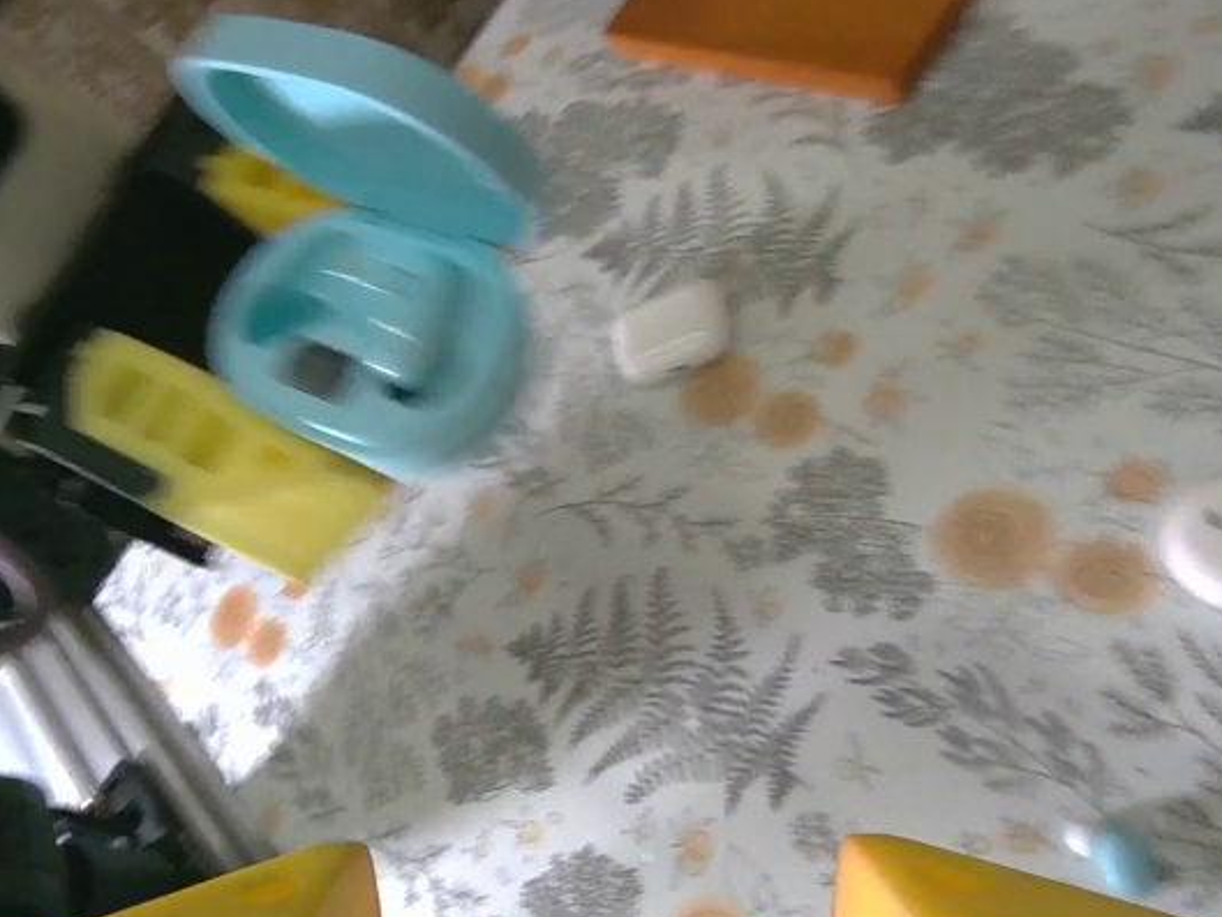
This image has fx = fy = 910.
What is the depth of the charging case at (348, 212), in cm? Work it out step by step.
True span ~ 5.7 cm
Opposite edges: (327, 446), (365, 37)
Span in the image = sqrt((365 - 327)**2 + (446 - 37)**2) = 411 px
Depth = focal length * true span / span in the image = 910 * 5.7 / 411 = 12.6 cm
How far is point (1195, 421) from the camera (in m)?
0.327
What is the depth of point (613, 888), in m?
0.373
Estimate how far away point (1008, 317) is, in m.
0.376
